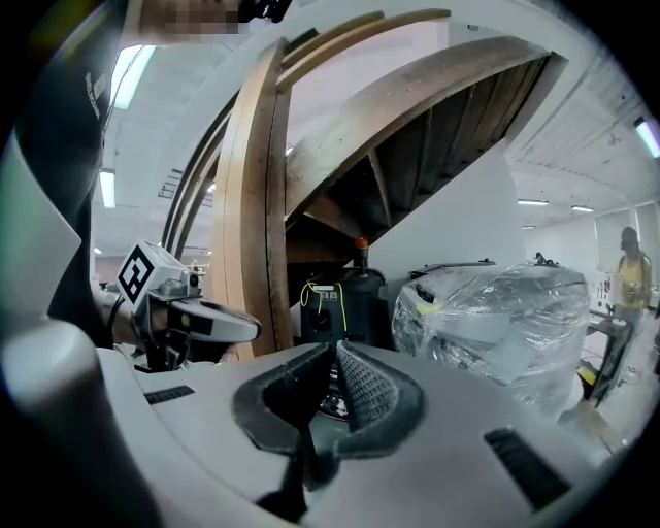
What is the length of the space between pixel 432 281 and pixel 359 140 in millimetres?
571

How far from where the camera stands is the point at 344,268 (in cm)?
110.0

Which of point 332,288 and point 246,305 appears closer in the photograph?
point 246,305

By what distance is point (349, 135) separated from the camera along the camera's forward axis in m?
0.378

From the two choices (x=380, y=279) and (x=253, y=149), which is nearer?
(x=253, y=149)

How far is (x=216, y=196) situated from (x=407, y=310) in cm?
73.7

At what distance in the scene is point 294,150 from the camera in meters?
0.450

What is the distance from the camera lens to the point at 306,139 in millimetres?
431

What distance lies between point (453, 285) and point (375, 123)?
1.837 ft

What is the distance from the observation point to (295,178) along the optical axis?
45.1 centimetres

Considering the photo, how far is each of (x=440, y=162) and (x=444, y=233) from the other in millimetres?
872

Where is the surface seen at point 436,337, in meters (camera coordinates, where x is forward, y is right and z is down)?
(0.343, 0.275, 0.187)

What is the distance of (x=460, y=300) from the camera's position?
0.336 metres

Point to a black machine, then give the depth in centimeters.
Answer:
(337, 298), 92.2 centimeters

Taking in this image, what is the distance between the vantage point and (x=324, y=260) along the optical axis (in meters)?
1.176

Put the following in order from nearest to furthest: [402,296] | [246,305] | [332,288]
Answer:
[246,305]
[402,296]
[332,288]

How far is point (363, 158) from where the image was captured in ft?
1.462

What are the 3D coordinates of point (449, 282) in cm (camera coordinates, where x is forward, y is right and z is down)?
(48.3, 42.2, 5.6)
